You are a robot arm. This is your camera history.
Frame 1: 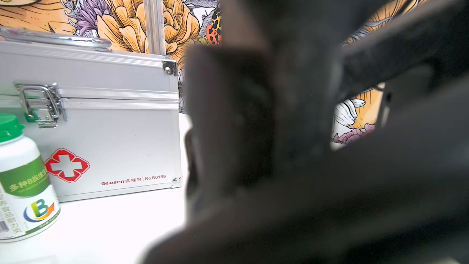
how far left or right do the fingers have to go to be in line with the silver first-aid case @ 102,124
16.4 cm left
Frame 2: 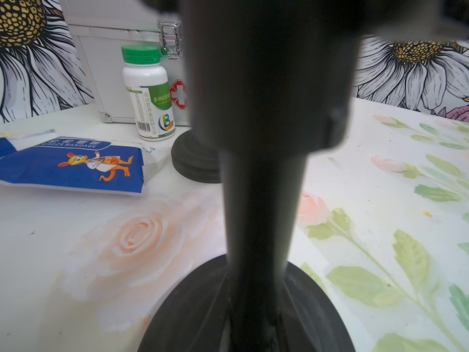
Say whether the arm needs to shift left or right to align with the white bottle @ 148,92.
left
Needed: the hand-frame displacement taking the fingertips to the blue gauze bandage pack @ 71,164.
16.4 cm left, 1.3 cm up, 9.7 cm forward
